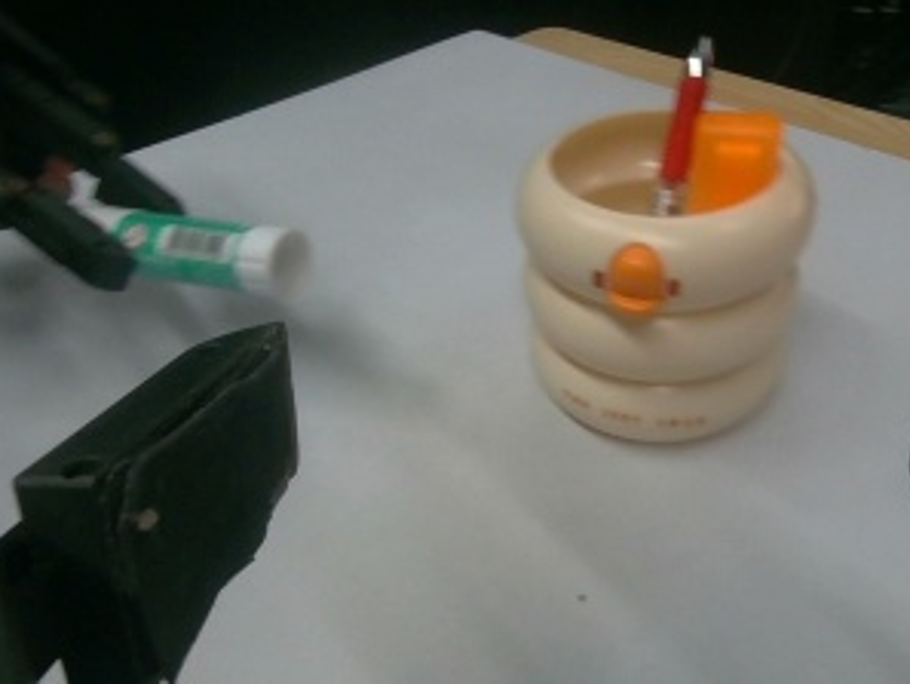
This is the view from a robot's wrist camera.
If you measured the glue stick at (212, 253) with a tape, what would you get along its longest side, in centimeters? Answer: 6.9 cm
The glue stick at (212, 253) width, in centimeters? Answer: 2.2 cm
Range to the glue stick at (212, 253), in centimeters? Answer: 23.5 cm
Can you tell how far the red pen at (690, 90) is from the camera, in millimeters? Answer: 243 mm
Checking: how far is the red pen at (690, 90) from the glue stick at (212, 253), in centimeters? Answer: 18.1 cm
